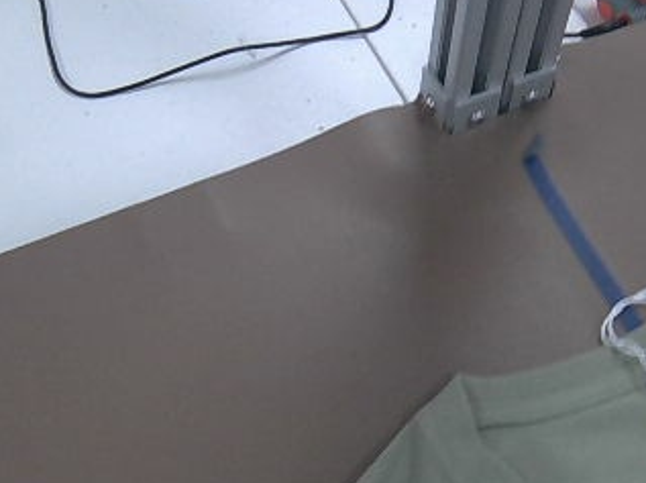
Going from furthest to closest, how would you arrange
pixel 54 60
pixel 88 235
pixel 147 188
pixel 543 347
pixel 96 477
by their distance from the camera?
pixel 54 60 > pixel 147 188 > pixel 88 235 > pixel 543 347 > pixel 96 477

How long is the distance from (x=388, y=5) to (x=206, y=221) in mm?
302

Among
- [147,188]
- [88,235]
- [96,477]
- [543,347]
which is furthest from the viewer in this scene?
[147,188]

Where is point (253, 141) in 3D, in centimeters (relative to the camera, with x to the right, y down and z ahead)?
(-4.7, -6.7, 64.9)

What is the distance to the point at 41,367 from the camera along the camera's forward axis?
44.1 centimetres

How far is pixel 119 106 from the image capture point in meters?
0.667

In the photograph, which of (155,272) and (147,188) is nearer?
(155,272)

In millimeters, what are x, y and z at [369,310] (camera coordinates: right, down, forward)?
(23, 33, 455)

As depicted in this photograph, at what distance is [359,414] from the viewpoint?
42.6cm

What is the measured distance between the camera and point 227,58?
0.690 m

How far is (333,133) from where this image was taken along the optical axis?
51.2 centimetres

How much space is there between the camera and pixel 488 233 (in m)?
0.478

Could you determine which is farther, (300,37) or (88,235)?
(300,37)

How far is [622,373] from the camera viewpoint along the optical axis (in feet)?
1.421

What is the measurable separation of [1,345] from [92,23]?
334 mm

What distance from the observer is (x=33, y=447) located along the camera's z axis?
41.9cm

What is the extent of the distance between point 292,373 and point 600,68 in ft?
0.826

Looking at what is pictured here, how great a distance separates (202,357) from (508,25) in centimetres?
21.3

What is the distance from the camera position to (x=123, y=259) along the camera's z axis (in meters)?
0.473

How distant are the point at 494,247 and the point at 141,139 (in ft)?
0.924

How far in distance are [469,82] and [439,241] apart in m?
0.080

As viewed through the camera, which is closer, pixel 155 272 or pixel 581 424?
pixel 581 424

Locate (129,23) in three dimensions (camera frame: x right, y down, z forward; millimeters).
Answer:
(-140, -157, 710)
